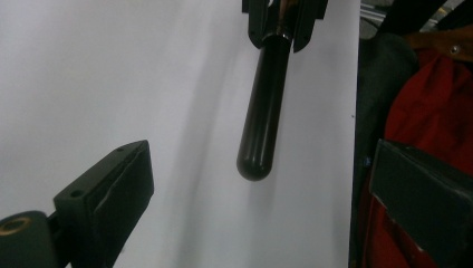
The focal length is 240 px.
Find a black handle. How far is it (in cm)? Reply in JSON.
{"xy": [260, 131], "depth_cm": 10.9}
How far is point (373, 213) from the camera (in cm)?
22.9
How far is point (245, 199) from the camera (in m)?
0.17
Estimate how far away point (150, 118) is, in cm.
17.4
